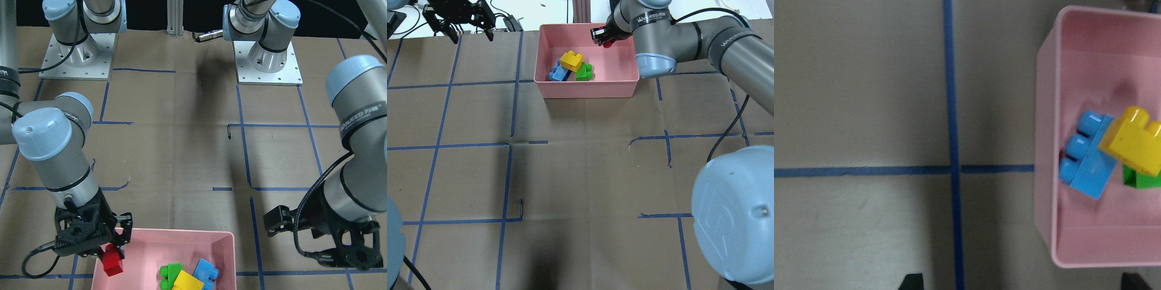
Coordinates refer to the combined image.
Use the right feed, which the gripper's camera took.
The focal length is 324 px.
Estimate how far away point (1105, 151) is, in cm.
35.5
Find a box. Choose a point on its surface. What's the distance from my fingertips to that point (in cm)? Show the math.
Where the fingertips would meet: pixel (1024, 278), depth ≈ 16.0 cm
Box: pixel (1046, 134), depth ≈ 33.1 cm
Ahead = object depth - fingertip depth = 33.1 - 16.0 = 17.1 cm
Right of the fingertips ≈ 3.6 cm
Down from the fingertips ≈ -8.6 cm
Total distance = √(ahead² + right² + down²) = √(17.1² + 3.6² + (-8.6)²) = 19.5 cm
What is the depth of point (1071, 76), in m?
0.393
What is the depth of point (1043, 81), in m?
0.347
